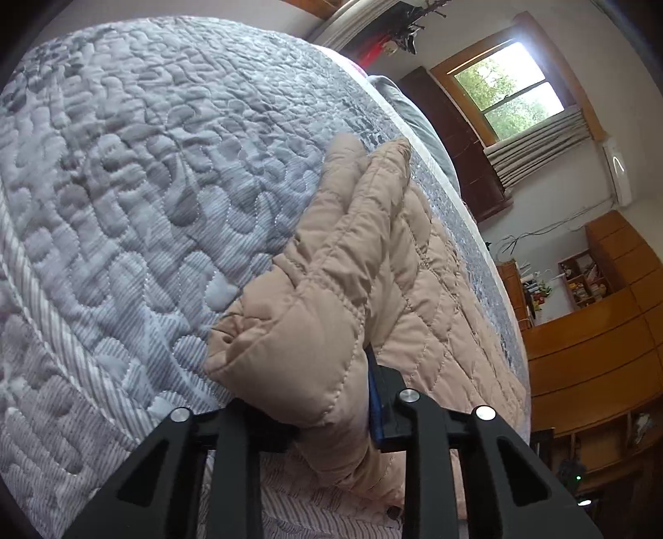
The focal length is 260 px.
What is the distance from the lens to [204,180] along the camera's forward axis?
131 millimetres

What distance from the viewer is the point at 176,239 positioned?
0.367 feet

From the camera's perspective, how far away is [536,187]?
2.061 m

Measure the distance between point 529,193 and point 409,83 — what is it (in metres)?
1.812

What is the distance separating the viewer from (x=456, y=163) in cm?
228.5

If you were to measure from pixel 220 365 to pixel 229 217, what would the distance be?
0.095 meters

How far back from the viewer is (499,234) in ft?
8.488

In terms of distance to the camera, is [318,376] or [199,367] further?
[199,367]

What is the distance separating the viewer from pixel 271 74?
22.4 centimetres

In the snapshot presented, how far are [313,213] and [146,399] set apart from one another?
0.119 meters

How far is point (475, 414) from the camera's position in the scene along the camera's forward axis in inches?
2.52

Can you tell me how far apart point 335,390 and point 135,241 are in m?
0.113

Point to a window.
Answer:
(514,99)

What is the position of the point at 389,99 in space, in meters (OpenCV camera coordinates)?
(0.238, -0.741, 0.820)

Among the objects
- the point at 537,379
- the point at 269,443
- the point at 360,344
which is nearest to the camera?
the point at 269,443

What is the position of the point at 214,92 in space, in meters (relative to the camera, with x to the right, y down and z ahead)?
(-0.100, -0.162, 0.156)

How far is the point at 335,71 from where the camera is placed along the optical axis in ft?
1.262
